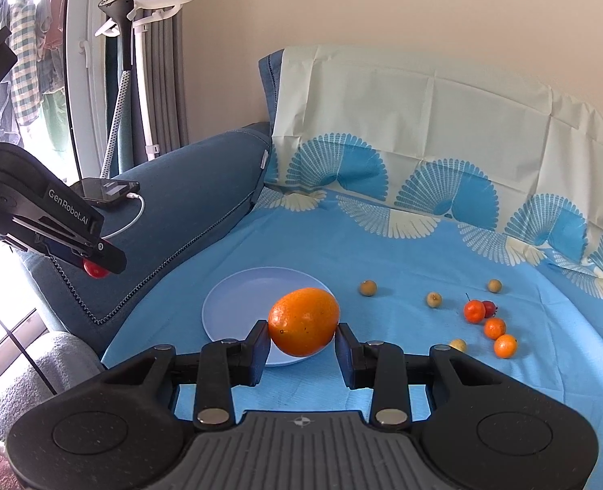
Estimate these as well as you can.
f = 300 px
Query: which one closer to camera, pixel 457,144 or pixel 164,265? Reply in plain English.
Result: In the comparison between pixel 457,144 and pixel 164,265, the closer to the camera is pixel 164,265.
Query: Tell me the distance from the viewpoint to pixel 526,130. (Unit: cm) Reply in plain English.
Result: Pixel 526,130 has a depth from the camera of 53.4 centimeters.
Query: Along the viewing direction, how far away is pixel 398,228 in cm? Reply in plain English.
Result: The distance from the camera to pixel 398,228 comes out to 65.3 centimeters.
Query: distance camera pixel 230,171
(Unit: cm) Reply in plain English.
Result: Looking through the camera, pixel 230,171 is about 64.0 centimeters away.
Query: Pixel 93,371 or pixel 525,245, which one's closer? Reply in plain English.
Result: In the depth comparison of pixel 525,245 and pixel 93,371, the closer one is pixel 93,371.
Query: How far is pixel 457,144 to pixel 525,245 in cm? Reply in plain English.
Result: Pixel 457,144 and pixel 525,245 are 28.6 centimeters apart.
